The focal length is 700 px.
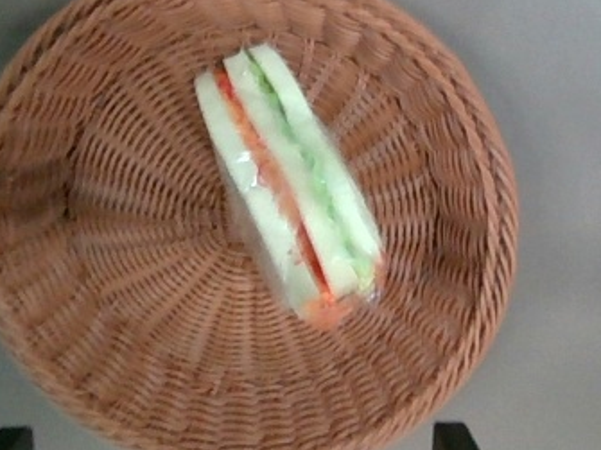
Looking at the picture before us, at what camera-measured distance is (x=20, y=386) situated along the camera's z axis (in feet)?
1.566

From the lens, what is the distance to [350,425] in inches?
16.34

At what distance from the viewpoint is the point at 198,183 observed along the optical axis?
40.2 cm

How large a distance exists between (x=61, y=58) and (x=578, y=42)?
0.914ft

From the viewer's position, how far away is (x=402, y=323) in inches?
16.60

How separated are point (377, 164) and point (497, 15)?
0.350 feet

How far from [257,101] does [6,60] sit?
162 mm

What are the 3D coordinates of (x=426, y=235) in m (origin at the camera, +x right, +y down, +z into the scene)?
(0.074, 0.006, 0.408)

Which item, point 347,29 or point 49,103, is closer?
point 347,29

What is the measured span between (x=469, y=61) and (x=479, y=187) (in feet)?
0.252

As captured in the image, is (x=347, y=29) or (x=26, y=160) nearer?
(x=347, y=29)

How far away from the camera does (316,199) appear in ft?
1.014

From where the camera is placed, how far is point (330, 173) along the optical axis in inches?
12.42

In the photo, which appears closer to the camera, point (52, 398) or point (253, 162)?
point (253, 162)

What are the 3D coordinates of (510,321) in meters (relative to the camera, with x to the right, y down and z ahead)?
(0.132, 0.060, 0.438)

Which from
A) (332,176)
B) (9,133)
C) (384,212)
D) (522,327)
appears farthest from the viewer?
(522,327)

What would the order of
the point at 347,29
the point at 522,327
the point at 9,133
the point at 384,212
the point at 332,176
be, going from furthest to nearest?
the point at 522,327, the point at 384,212, the point at 9,133, the point at 347,29, the point at 332,176

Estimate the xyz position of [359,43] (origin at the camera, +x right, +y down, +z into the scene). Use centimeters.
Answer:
(3.1, -9.4, 35.2)

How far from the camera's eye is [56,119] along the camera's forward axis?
15.13 inches

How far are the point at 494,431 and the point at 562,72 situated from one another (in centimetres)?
23.8

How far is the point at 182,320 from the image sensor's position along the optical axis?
0.433 meters

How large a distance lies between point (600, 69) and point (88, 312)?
0.332 meters

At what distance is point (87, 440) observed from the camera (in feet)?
1.602
